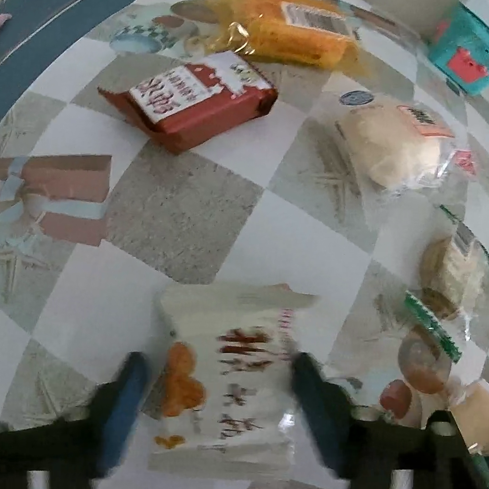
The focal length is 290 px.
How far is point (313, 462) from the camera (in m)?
0.125
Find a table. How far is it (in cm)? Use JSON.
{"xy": [185, 214], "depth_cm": 13.4}
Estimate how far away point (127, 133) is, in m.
0.137
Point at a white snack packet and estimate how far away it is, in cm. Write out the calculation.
Position in the image: (227, 384)
Edge pixels: (162, 376), (290, 385)
Size in pixels = √((290 − 162)² + (385 − 376)²) = 128 px
Real size ≈ 5.3 cm
Distance from the camera = focal length × real size ÷ size in pixels = 290 × 5.3 ÷ 128 = 12.0 cm
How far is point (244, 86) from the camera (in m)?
0.117
